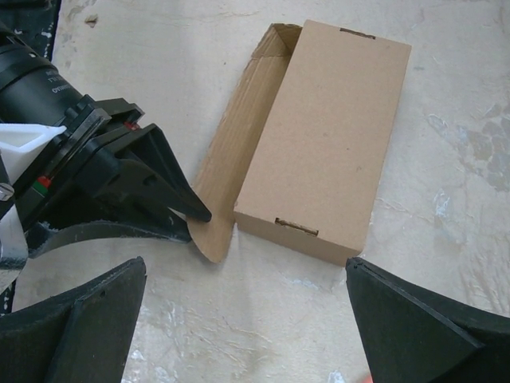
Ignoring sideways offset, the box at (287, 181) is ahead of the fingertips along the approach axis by 9.3 centimetres.
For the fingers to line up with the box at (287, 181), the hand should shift 2.8 centimetres to the right.
